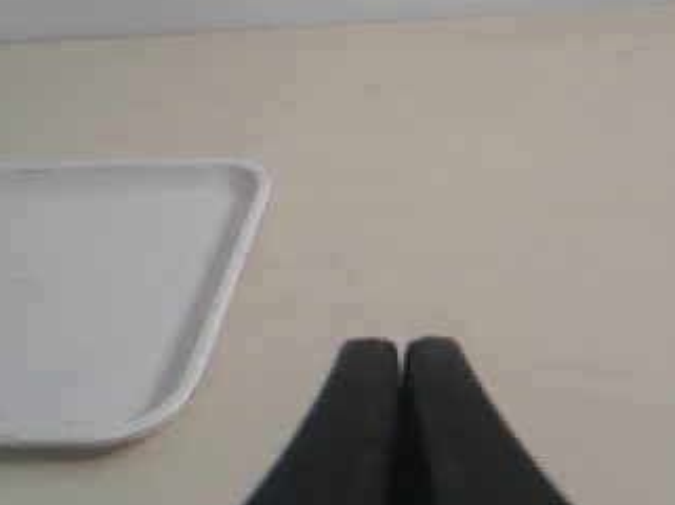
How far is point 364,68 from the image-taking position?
65.3 centimetres

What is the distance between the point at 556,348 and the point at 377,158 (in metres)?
0.176

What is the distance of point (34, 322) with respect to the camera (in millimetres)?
474

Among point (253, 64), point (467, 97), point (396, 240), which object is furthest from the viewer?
point (253, 64)

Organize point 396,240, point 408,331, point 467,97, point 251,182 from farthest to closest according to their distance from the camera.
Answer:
point 467,97 → point 251,182 → point 396,240 → point 408,331

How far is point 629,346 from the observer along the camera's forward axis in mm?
420

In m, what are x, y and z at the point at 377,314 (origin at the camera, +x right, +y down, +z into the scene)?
(0.017, 0.027, 0.454)

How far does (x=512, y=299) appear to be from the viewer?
0.452 meters

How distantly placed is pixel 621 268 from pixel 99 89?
36.4 cm

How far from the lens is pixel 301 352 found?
0.440 meters

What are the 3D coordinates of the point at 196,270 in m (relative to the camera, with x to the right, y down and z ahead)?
(-0.065, 0.008, 0.492)

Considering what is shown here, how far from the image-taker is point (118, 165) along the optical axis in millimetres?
576

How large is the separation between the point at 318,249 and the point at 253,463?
132 millimetres

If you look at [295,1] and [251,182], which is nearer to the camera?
[251,182]

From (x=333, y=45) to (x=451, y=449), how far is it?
0.613 meters

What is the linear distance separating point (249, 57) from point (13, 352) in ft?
0.953

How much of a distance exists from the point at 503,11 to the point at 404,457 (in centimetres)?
63.5

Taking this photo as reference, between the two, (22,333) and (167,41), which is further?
(167,41)

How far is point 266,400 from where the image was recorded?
42.0cm

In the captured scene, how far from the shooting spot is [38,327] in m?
0.471

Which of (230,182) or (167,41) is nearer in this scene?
(230,182)

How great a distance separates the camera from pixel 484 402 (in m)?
0.099

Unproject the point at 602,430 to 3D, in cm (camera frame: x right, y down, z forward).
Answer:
(9.7, 6.5, 38.7)
